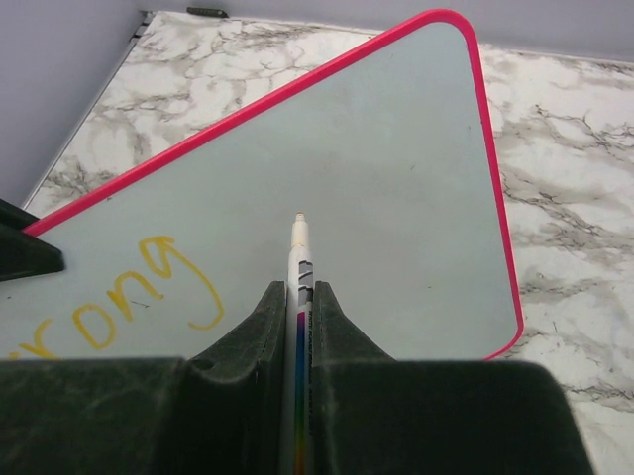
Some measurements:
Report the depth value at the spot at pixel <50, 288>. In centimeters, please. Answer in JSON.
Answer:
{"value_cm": 21.0}
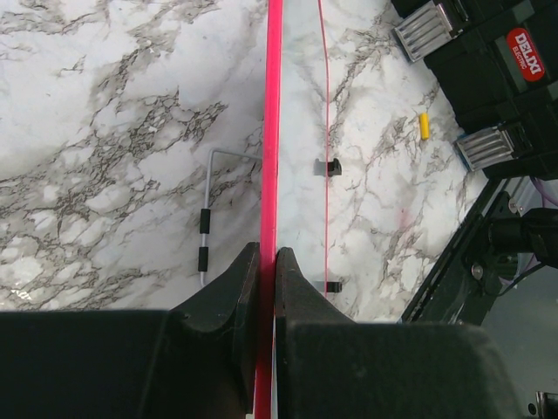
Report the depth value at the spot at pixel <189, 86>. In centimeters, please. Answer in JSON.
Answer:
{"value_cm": 37.7}
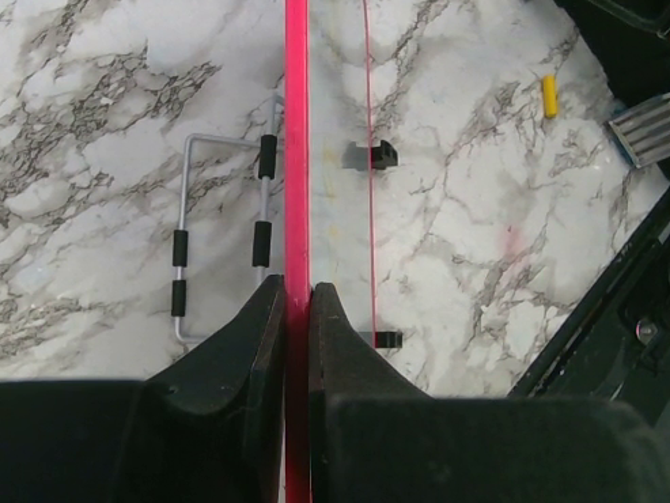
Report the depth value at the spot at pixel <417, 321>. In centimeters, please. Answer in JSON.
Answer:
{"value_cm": 45.9}
